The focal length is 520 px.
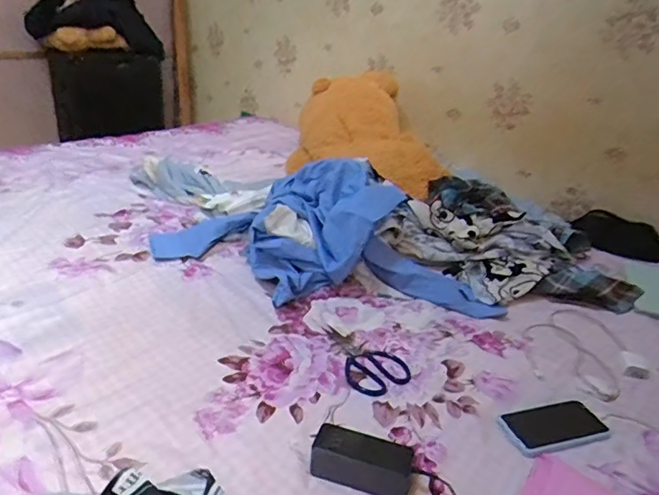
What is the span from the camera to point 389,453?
68.2 centimetres

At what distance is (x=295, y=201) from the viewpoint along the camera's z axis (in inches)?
46.07

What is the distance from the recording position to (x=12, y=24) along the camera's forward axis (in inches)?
80.63

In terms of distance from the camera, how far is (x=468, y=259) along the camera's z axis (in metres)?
1.212

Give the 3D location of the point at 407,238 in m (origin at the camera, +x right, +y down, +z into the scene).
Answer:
(0.180, -0.021, 1.188)

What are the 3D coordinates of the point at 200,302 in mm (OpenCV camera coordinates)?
(-251, 106, 1001)

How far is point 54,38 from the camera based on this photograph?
6.835 feet

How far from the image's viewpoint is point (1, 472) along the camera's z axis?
628 millimetres

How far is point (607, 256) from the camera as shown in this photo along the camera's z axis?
1384 millimetres

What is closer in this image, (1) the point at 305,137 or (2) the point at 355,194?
(2) the point at 355,194

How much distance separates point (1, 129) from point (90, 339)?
181.1cm

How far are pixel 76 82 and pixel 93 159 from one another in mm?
762

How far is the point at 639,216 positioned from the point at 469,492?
1363mm

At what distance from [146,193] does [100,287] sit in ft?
1.503

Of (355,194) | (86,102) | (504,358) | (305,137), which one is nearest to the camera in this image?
(504,358)

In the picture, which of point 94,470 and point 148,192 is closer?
point 94,470

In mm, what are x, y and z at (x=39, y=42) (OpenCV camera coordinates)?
(-1183, -833, 2105)

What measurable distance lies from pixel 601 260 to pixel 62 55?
2.128m

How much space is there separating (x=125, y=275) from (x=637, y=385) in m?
0.989

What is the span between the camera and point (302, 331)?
3.144 ft

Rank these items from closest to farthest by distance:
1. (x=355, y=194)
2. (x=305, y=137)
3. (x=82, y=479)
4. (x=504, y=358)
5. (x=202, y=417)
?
(x=82, y=479)
(x=202, y=417)
(x=504, y=358)
(x=355, y=194)
(x=305, y=137)

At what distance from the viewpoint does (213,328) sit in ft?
3.059
